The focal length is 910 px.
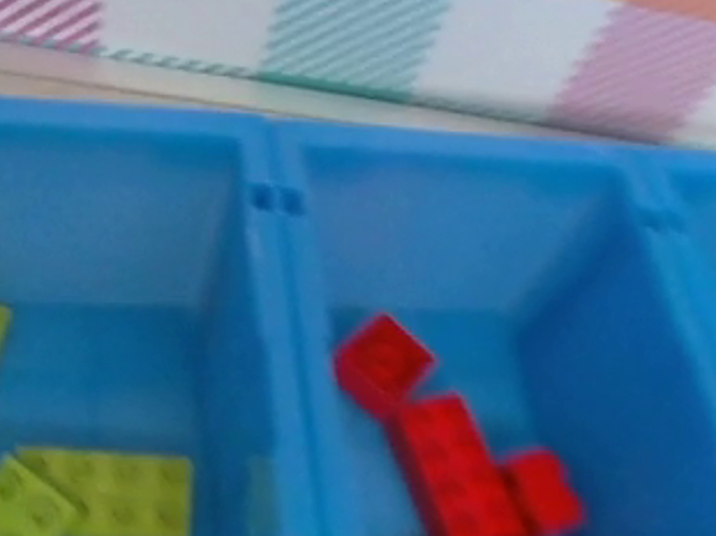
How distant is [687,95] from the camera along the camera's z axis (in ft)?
1.796

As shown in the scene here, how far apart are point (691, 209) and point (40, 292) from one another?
27.6cm

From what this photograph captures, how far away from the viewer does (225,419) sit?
0.323 m

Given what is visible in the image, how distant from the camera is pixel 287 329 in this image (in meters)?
0.277

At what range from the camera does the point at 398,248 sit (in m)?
0.384

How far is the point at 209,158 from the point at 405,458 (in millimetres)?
151

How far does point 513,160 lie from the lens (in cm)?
34.8

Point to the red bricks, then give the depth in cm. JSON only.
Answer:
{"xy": [467, 502], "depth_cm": 36.1}

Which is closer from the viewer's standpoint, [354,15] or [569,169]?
[569,169]

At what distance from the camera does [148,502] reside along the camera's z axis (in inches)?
12.75

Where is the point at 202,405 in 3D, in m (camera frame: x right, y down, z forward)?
(-0.063, 0.056, 0.365)

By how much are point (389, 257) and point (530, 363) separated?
0.089m

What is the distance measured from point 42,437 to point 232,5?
24.2 cm

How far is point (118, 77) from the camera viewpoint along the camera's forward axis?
1.595ft

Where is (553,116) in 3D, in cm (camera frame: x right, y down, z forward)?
(11.7, -9.1, 55.4)

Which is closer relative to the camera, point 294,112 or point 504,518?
point 504,518

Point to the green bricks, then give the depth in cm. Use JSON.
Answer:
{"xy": [1, 527], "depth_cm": 29.8}

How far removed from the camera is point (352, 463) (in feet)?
1.243

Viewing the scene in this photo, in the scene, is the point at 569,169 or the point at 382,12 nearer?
the point at 569,169
